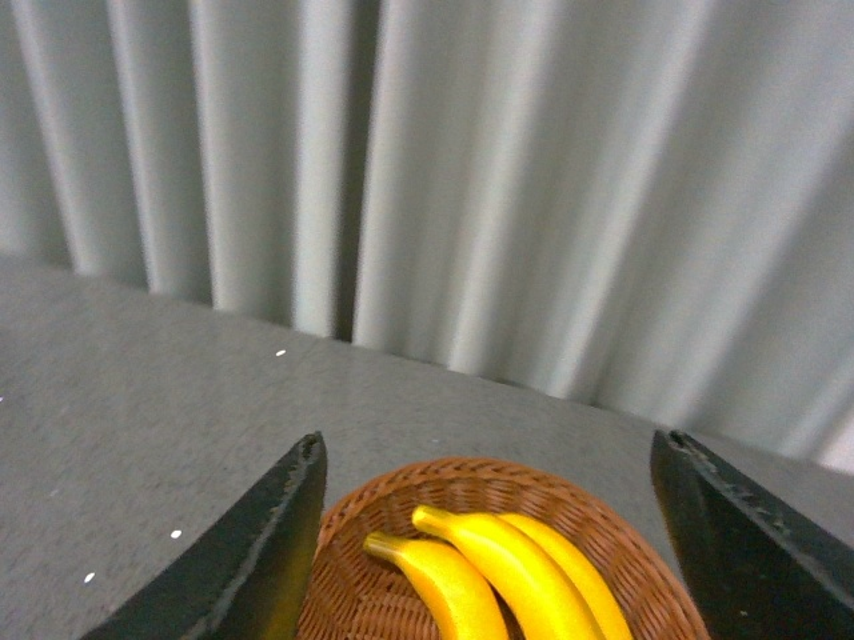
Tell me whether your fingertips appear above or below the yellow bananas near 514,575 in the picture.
Above
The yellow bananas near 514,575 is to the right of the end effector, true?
Yes
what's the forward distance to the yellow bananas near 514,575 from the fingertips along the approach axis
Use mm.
131
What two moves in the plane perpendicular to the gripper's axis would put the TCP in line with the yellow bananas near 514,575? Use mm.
right 45 / down 228
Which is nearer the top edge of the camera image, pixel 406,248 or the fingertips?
Pixel 406,248
